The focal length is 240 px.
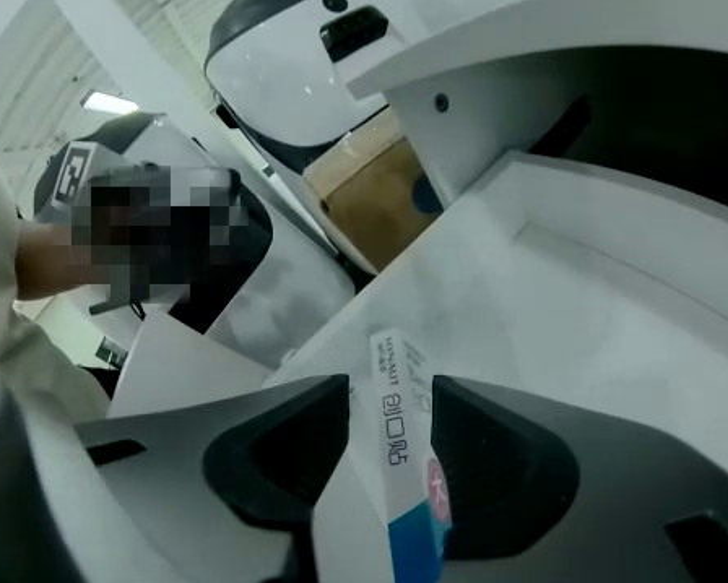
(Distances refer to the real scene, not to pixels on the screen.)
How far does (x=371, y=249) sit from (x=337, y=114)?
1.086 feet

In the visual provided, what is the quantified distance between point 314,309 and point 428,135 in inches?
22.59

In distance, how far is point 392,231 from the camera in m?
0.323

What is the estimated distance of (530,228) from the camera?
0.686 feet

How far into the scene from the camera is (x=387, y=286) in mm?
205

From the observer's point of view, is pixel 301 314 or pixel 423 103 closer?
pixel 423 103

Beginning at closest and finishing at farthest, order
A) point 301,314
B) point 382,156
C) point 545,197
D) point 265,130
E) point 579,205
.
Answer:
point 579,205, point 545,197, point 382,156, point 265,130, point 301,314

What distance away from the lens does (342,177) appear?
281 millimetres

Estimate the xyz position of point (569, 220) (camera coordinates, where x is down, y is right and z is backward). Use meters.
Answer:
(-0.058, 0.180, -0.167)

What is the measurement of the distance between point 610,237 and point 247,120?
0.738 meters

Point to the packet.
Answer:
(405, 476)

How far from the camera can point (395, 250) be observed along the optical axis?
34.4 cm

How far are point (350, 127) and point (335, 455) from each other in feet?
1.788

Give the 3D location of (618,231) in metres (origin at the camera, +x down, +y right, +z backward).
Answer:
(-0.040, 0.196, -0.130)

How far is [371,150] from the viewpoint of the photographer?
286 millimetres

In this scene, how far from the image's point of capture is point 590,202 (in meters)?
0.137

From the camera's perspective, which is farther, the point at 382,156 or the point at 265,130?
the point at 265,130

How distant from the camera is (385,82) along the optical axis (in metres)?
0.125
